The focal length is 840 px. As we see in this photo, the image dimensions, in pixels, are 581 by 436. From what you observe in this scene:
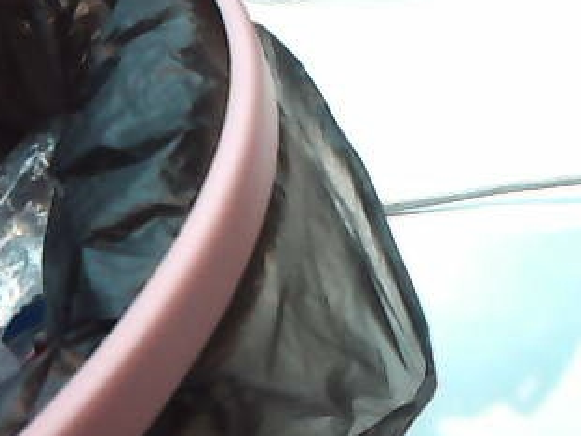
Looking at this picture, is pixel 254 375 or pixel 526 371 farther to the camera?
pixel 526 371

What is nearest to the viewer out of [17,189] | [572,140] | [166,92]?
[166,92]

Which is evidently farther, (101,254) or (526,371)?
(526,371)

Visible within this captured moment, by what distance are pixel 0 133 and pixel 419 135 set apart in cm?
36.7

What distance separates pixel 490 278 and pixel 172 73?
360 millimetres

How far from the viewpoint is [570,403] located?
1.319 ft

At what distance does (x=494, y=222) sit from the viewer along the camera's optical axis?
1.645ft

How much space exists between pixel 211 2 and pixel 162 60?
1.8cm

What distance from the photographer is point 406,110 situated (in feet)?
1.966

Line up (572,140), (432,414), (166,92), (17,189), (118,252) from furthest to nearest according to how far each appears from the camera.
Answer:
(572,140) → (432,414) → (17,189) → (166,92) → (118,252)

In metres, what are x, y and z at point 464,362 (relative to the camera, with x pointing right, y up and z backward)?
(0.091, -0.076, -0.434)

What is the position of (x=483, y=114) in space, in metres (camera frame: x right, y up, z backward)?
(0.134, 0.072, -0.578)

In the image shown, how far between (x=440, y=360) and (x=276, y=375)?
33.6 centimetres

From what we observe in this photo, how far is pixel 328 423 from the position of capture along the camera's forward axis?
12.6 centimetres

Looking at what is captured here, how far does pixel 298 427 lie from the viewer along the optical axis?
121mm

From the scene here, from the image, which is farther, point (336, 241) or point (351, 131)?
point (351, 131)

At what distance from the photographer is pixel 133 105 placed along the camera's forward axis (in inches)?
5.46

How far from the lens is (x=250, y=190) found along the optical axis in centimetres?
11.9

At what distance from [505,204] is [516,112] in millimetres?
92

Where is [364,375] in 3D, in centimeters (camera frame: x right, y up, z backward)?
(1.2, -2.5, -13.4)

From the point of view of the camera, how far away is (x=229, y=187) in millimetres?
115

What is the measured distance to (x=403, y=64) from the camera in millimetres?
641

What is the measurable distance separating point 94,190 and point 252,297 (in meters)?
0.029
